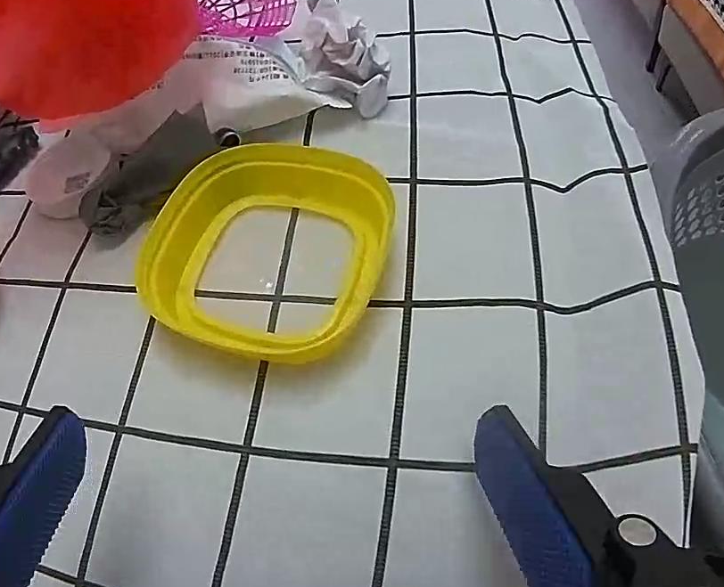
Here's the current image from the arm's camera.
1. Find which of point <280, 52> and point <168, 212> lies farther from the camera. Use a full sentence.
Between point <280, 52> and point <168, 212>, the more distant from the lens is point <280, 52>.
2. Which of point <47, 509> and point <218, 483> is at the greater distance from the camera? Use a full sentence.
Of point <47, 509> and point <218, 483>, the more remote from the camera is point <218, 483>.
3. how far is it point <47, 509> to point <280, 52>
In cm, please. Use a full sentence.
The estimated distance from point <280, 52> to point <47, 509> is 19.3 cm.
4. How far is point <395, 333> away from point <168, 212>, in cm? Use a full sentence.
Between point <395, 333> and point <168, 212>, the distance is 8.1 cm.
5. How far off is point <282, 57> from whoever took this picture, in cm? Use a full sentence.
Looking through the camera, point <282, 57> is about 19.7 cm away.
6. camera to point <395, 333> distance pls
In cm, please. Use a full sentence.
The z-distance from the camera to point <395, 333> is 15.3 cm.
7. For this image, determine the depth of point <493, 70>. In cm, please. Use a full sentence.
The distance between the camera and point <493, 70> comes out to 21.0 cm.
